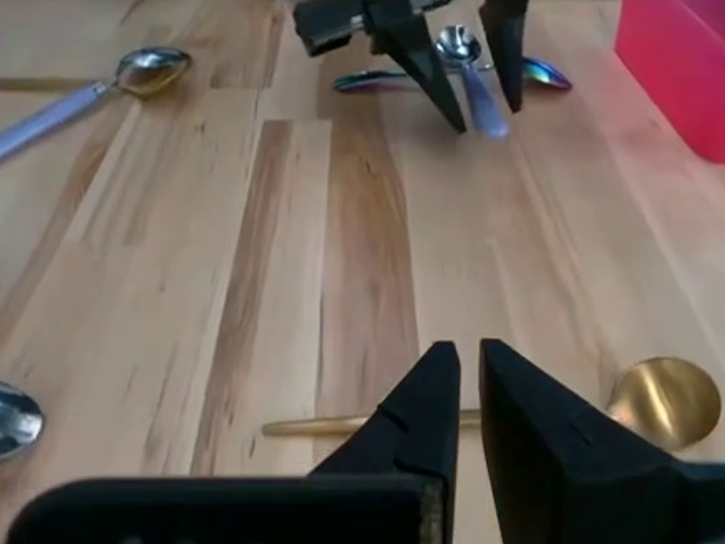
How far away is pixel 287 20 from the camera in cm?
45.8

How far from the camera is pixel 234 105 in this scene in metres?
0.371

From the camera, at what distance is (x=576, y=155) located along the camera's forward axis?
33.0 centimetres

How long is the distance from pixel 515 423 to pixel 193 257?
0.753 feet

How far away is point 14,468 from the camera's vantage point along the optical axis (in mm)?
207

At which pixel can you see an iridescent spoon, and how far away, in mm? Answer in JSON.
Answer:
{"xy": [540, 75], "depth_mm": 374}

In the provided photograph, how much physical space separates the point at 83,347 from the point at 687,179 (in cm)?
33.8

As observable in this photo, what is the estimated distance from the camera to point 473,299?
0.254 meters

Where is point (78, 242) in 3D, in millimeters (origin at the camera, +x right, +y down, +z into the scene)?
(-141, -15, 285)

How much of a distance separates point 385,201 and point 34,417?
0.188 metres

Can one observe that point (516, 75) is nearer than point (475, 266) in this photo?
No

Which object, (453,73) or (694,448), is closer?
(694,448)

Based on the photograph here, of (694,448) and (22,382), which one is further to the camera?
(22,382)

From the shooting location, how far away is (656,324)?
0.789 feet

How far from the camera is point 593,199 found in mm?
300

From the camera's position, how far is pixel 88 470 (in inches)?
8.09

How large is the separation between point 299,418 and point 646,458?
0.172 m

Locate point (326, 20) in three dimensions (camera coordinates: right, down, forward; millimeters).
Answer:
(-19, -137, 295)
